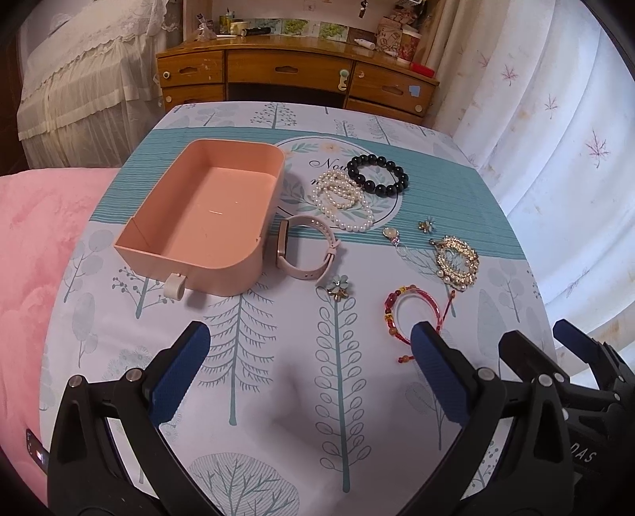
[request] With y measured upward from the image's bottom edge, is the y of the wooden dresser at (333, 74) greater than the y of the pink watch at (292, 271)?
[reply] yes
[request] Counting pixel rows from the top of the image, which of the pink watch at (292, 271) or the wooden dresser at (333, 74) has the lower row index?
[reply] the wooden dresser
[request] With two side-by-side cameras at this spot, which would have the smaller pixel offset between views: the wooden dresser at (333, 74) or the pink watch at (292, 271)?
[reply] the wooden dresser
